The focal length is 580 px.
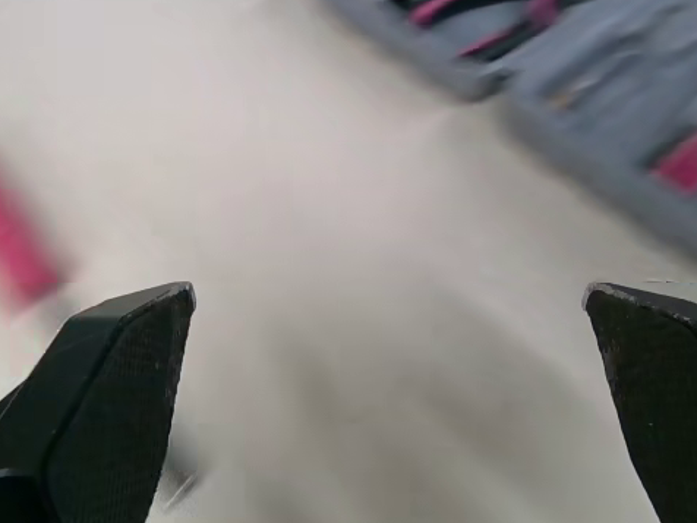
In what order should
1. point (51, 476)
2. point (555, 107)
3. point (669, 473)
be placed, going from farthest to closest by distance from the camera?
1. point (555, 107)
2. point (669, 473)
3. point (51, 476)

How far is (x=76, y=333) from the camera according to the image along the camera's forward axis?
0.235 feet

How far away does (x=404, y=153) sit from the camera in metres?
0.242

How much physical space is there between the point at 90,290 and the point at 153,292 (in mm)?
121

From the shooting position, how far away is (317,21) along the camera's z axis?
0.290 metres

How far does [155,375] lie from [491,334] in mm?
136

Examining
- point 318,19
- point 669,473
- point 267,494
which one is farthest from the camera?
point 318,19

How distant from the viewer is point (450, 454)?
0.556 ft

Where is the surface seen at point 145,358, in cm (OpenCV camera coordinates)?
(-2.8, 1.3, 7.9)

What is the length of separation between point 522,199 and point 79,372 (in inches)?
7.80

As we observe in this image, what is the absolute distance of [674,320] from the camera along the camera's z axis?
0.079m

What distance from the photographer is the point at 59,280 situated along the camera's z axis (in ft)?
0.651

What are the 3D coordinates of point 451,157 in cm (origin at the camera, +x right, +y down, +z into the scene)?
(4.4, -4.4, 24.2)

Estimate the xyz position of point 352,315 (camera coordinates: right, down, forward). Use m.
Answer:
(0.002, 0.019, 0.199)

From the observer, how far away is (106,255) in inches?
8.12

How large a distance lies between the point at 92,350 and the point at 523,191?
0.652 ft

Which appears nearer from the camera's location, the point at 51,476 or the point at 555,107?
the point at 51,476

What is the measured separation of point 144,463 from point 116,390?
0.015m

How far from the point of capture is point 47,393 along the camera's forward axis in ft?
0.205

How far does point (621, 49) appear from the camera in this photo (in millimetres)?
277

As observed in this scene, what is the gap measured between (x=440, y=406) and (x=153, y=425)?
11.5cm

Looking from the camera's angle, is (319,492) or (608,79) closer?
(319,492)

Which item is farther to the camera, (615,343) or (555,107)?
(555,107)
